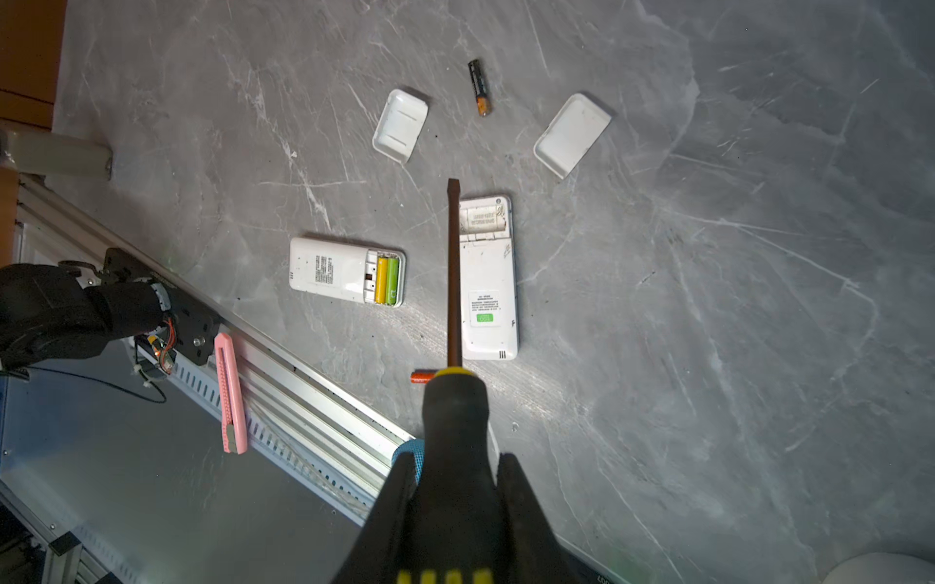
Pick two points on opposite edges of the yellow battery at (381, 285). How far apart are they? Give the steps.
True size ≈ 4.4 cm
Edges: (380, 303), (383, 257)
Size in the image = √((383 - 380)² + (303 - 257)²) = 46 px
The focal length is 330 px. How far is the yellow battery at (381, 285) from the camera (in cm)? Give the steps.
Distance from the camera = focal length · true size / size in the image = 330 · 4.4 / 46 = 31.6 cm
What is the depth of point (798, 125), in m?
0.23
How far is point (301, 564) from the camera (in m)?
0.41
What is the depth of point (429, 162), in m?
0.31
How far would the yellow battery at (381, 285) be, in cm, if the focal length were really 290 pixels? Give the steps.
Distance from the camera = focal length · true size / size in the image = 290 · 4.4 / 46 = 27.7 cm
